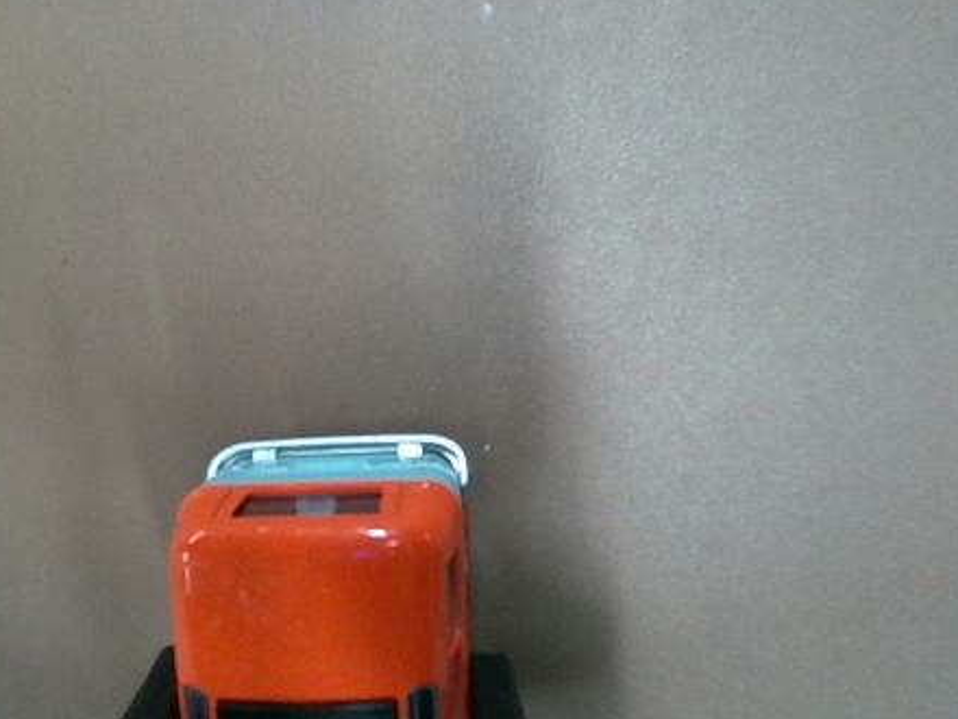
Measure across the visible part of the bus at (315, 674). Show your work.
True span: about 4.5 cm
Edge pixels: (178, 676), (466, 672)
Span in the image = sqrt((466 - 178)^2 + (676 - 672)^2) = 288 px
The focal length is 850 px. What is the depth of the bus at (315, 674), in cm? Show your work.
Distance from the camera = focal length * true span / span in the image = 850 * 4.5 / 288 = 13.3 cm
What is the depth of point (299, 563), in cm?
12.4
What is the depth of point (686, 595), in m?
0.173
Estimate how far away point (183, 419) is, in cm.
17.9
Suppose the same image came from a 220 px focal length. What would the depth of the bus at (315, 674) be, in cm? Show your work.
Distance from the camera = focal length * true span / span in the image = 220 * 4.5 / 288 = 3.4 cm
